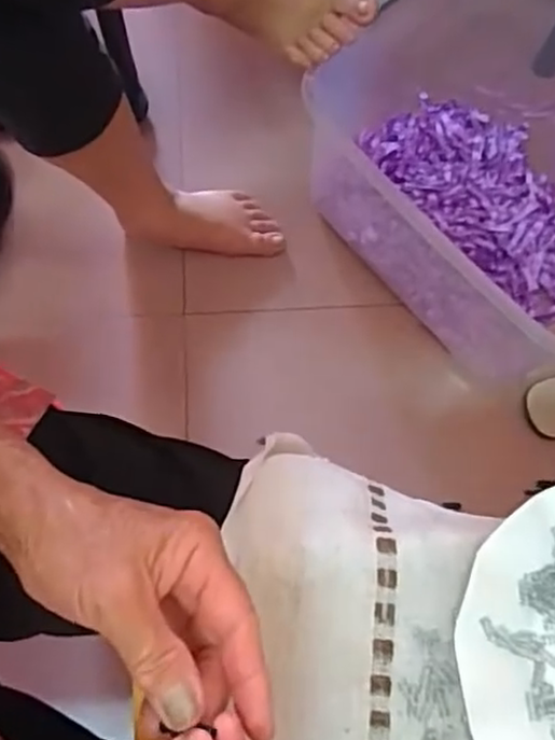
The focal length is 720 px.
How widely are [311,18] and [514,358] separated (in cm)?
48.3

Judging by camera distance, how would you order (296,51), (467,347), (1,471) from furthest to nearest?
(467,347), (296,51), (1,471)

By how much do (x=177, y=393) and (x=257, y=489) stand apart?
54.9 centimetres

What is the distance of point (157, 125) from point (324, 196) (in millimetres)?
263

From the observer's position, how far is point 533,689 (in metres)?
0.383

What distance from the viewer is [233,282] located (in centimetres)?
96.9

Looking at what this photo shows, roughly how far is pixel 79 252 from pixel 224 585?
85.9 cm

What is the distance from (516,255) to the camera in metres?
0.959

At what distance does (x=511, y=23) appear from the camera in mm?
1020

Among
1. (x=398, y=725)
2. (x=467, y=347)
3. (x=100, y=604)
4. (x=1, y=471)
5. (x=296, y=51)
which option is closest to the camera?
(x=100, y=604)

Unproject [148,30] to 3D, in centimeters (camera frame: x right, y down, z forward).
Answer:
(-17.2, -45.1, 92.8)

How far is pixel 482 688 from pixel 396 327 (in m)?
0.637

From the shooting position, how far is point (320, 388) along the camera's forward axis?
0.984 m

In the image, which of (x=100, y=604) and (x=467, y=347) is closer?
(x=100, y=604)

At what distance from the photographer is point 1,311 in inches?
36.62

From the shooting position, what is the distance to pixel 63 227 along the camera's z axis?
43.64 inches

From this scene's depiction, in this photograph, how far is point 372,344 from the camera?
97.4 cm

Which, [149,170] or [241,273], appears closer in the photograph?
[149,170]

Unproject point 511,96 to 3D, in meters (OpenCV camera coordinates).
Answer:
(0.364, -0.426, 1.092)

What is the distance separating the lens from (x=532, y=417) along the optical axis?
92.8 centimetres

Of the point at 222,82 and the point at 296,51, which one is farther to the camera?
the point at 222,82

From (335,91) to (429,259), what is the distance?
0.430 meters

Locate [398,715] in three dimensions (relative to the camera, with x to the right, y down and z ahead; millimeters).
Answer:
(63, 179, 382)
